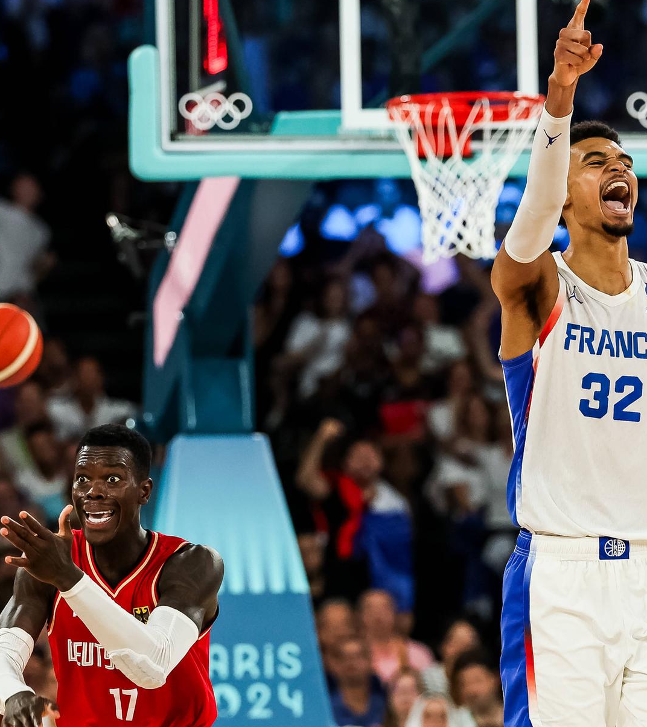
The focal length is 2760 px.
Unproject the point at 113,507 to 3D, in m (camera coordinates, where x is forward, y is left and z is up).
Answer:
(7.97, 0.61, -0.42)

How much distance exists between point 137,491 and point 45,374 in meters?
11.7

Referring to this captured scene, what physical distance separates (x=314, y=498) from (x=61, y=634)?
32.3 feet

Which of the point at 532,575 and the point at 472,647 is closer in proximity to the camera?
the point at 532,575

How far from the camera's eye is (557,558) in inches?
287

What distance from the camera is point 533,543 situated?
7393 mm

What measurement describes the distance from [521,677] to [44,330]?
14.4 m

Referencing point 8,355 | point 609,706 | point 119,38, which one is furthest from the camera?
point 119,38

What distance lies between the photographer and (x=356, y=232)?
72.1 ft

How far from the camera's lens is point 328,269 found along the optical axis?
68.7ft

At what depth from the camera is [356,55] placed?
40.7ft

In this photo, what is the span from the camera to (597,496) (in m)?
7.32

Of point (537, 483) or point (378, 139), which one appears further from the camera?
point (378, 139)

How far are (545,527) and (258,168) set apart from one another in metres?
4.97

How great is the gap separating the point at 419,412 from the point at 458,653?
4.85m

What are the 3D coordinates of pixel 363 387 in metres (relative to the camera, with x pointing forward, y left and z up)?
(19.67, -0.28, -0.17)

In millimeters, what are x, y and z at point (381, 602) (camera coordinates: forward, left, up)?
(15499, -324, -1344)

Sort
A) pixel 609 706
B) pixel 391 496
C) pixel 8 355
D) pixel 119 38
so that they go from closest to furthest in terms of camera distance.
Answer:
pixel 609 706
pixel 8 355
pixel 391 496
pixel 119 38

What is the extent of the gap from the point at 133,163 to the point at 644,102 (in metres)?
2.47

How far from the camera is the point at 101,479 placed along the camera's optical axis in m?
7.97

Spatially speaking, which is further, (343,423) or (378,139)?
(343,423)

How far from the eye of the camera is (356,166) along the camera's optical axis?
12.0 meters

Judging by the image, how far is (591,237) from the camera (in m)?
7.58
